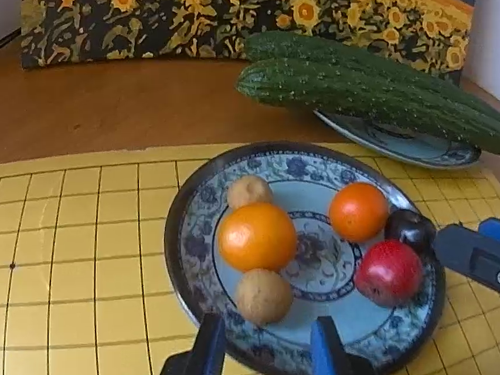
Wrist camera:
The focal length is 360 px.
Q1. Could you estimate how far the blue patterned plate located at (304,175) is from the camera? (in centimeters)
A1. The camera is 22.2 cm from the blue patterned plate located at (304,175).

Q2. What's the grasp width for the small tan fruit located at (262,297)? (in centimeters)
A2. 2.4 cm or so.

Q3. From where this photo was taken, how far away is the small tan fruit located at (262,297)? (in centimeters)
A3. Its depth is about 14.3 cm.

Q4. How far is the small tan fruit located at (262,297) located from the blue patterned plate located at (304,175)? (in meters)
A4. Straight line: 0.103 m.

